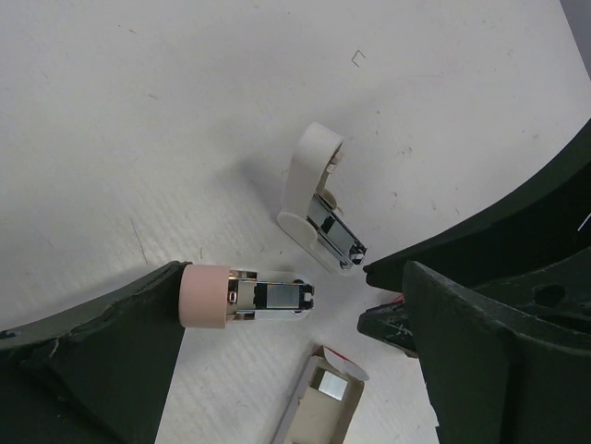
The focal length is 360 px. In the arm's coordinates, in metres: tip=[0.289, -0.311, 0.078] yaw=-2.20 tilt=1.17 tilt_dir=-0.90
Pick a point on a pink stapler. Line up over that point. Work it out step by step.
Pink stapler: at (245, 298)
Where the gripper would land: (258, 275)
Gap right in the image ≈ -0.008 m
Gap up in the image ≈ -0.012 m
Image right, in the arm's axes = (cos(yaw), sin(yaw)) = (cos(-2.20), sin(-2.20)) = (-0.589, -0.808)
Image up, in the arm's axes = (-sin(yaw), cos(yaw)) = (0.808, -0.589)
Move = gap right × image right + gap up × image up = -0.008 × (-0.589, -0.808) + (-0.012) × (0.808, -0.589) = (-0.005, 0.014) m
New position = tip + move = (0.289, -0.311) + (-0.005, 0.014) = (0.284, -0.297) m
Length of the move = √((-0.005)² + 0.014²) = 0.015 m
Lined up before the move (within 0.02 m)? 0.015 < 0.02, so yes
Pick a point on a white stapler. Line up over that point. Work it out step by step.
White stapler: at (319, 211)
Where the gripper would land: (258, 275)
Gap right in the image ≈ 0.036 m
Gap up in the image ≈ 0.037 m
Image right, in the arm's axes = (cos(yaw), sin(yaw)) = (cos(-2.20), sin(-2.20)) = (-0.589, -0.808)
Image up, in the arm's axes = (-sin(yaw), cos(yaw)) = (0.808, -0.589)
Move = gap right × image right + gap up × image up = 0.036 × (-0.589, -0.808) + 0.037 × (0.808, -0.589) = (0.009, -0.051) m
New position = tip + move = (0.289, -0.311) + (0.009, -0.051) = (0.298, -0.362) m
Length of the move = √(0.009² + (-0.051)²) = 0.052 m
Lined up before the move (within 0.02 m)? 0.052 ≥ 0.02, so no
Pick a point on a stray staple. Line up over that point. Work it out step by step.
Stray staple: at (356, 59)
Where the gripper would land: (258, 275)
Gap right in the image ≈ 0.082 m
Gap up in the image ≈ 0.163 m
Image right, in the arm's axes = (cos(yaw), sin(yaw)) = (cos(-2.20), sin(-2.20)) = (-0.589, -0.808)
Image up, in the arm's axes = (-sin(yaw), cos(yaw)) = (0.808, -0.589)
Move = gap right × image right + gap up × image up = 0.082 × (-0.589, -0.808) + 0.163 × (0.808, -0.589) = (0.083, -0.162) m
New position = tip + move = (0.289, -0.311) + (0.083, -0.162) = (0.372, -0.473) m
Length of the move = √(0.083² + (-0.162)²) = 0.182 m
Lined up before the move (within 0.02 m)? 0.182 ≥ 0.02, so no
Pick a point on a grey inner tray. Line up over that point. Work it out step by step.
Grey inner tray: at (319, 407)
Where the gripper would land: (258, 275)
Gap right in the image ≈ 0.052 m
Gap up in the image ≈ -0.073 m
Image right, in the arm's axes = (cos(yaw), sin(yaw)) = (cos(-2.20), sin(-2.20)) = (-0.589, -0.808)
Image up, in the arm's axes = (-sin(yaw), cos(yaw)) = (0.808, -0.589)
Move = gap right × image right + gap up × image up = 0.052 × (-0.589, -0.808) + (-0.073) × (0.808, -0.589) = (-0.090, 0.001) m
New position = tip + move = (0.289, -0.311) + (-0.090, 0.001) = (0.199, -0.310) m
Length of the move = √((-0.090)² + 0.001²) = 0.090 m
Lined up before the move (within 0.02 m)? 0.090 ≥ 0.02, so no
